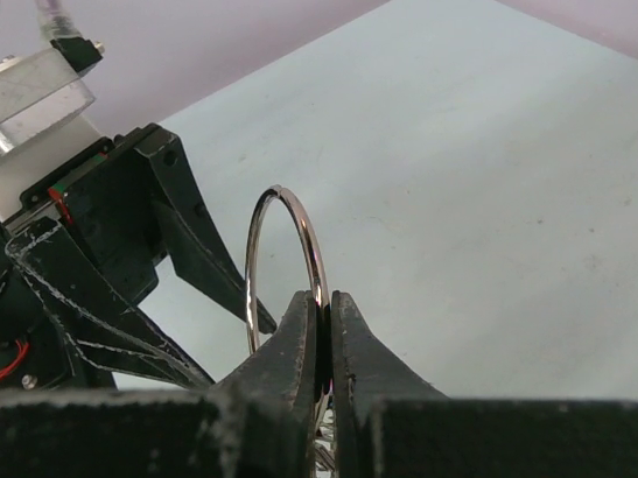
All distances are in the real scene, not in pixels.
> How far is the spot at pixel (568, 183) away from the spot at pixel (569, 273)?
about 11.4 cm
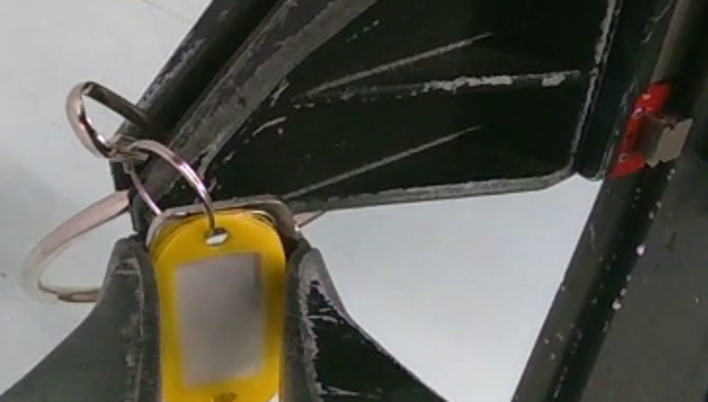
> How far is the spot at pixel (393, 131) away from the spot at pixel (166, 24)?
about 29.6 cm
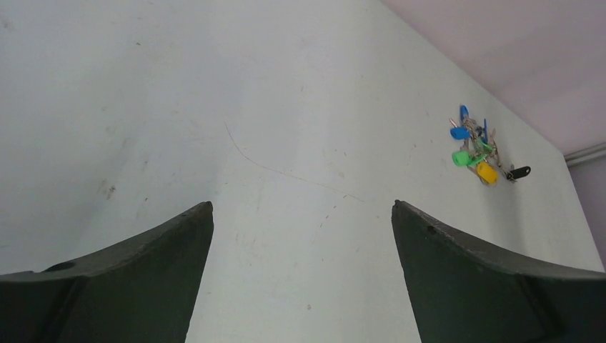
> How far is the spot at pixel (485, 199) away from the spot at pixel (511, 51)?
about 31.9 cm
